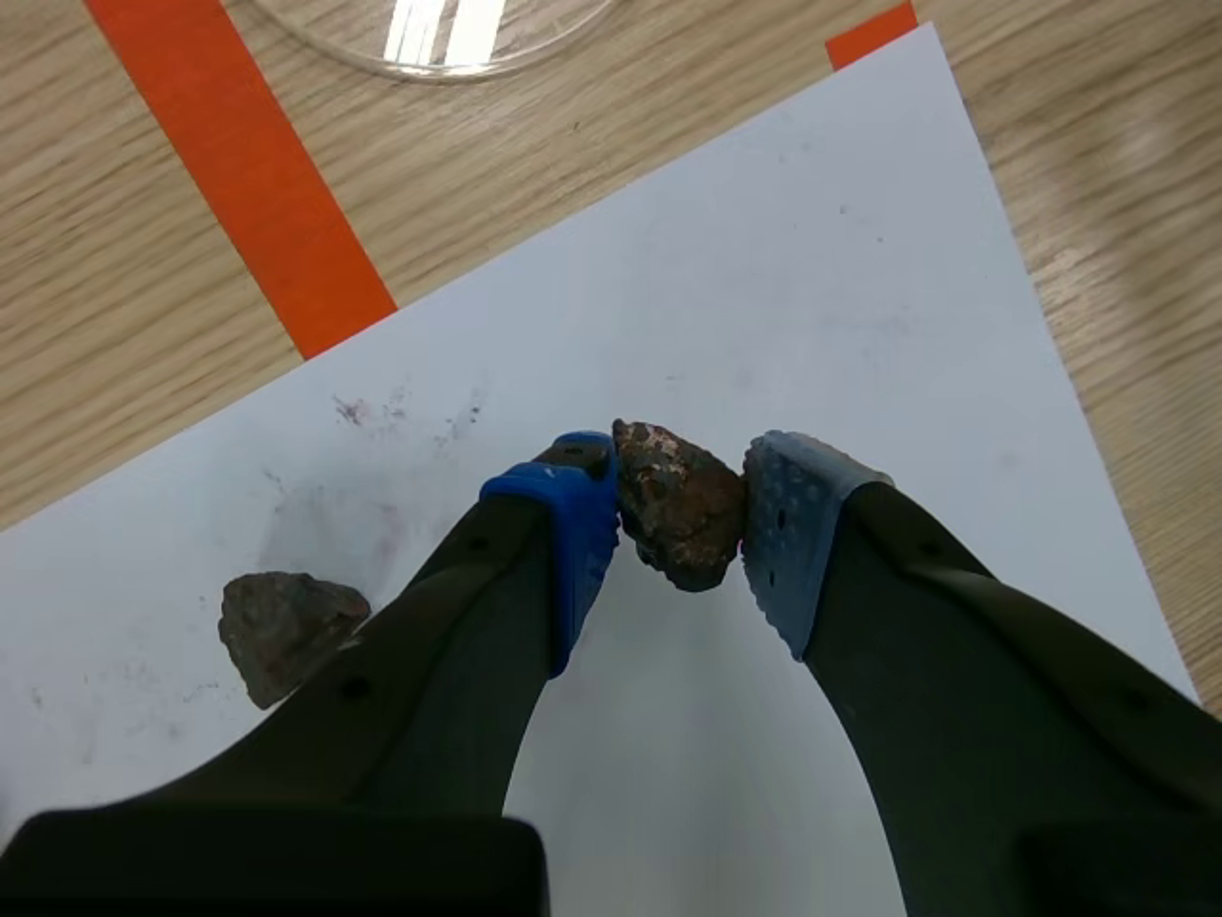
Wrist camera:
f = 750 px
Before I do anything, I need to know how wide the brown mineral located at x=678, y=503 is. Give it in centimeters. Answer in JSON. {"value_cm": 2.3}
Between the white paper located at x=823, y=285 and the smaller grey mineral located at x=287, y=631, which is nearer the lens? Answer in JSON. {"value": "smaller grey mineral"}
How far is the smaller grey mineral located at x=287, y=631 from the brown mineral located at x=678, y=503 (centimeters)? Answer in JSON. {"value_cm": 7.1}
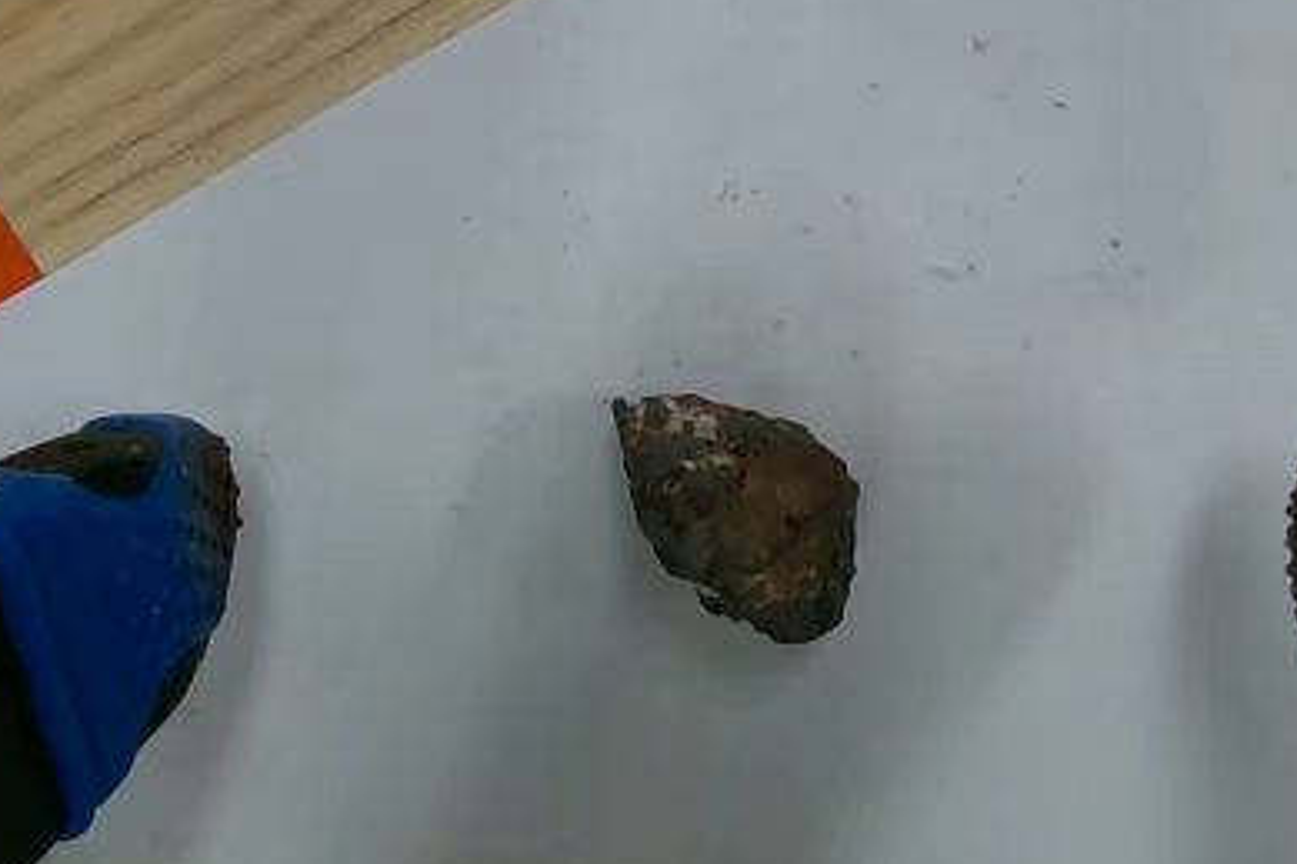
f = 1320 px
Before I do anything, I need to know how wide the mineral located at x=735, y=512 is. Give it in centimeters. Answer in JSON. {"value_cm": 2.0}
How far is the mineral located at x=735, y=512 from the white paper located at x=978, y=125 (centimeters)? Answer in JSON. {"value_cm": 4.7}
